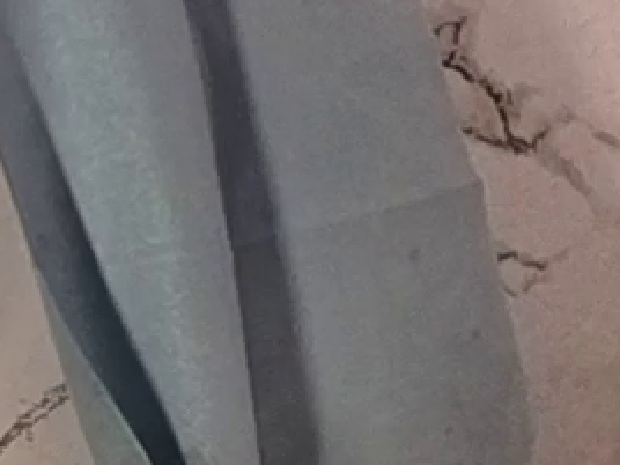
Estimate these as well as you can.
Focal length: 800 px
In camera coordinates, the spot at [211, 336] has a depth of 10.9 cm.
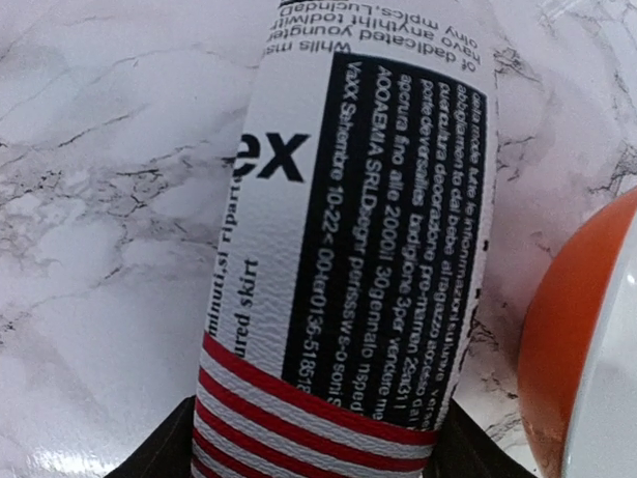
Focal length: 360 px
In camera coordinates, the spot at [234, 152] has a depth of 10.1 cm.
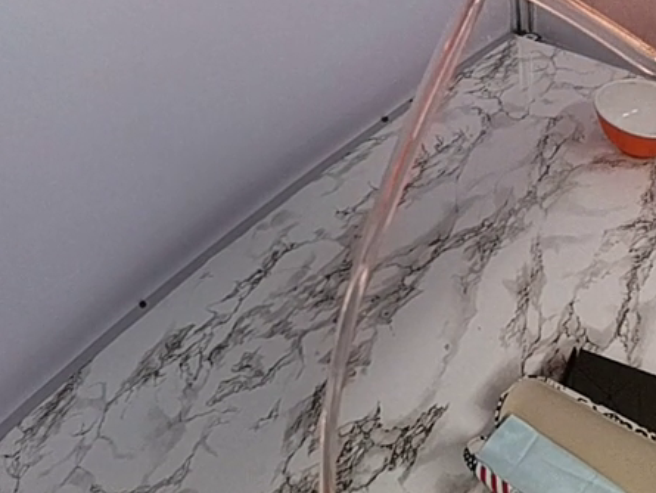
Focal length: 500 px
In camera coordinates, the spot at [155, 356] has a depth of 50.2 cm.
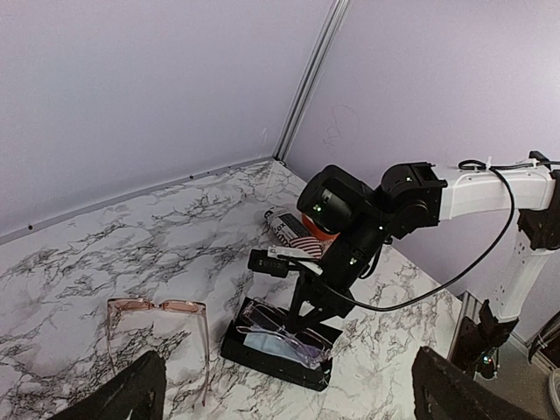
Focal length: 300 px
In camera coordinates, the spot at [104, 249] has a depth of 45.2 cm.
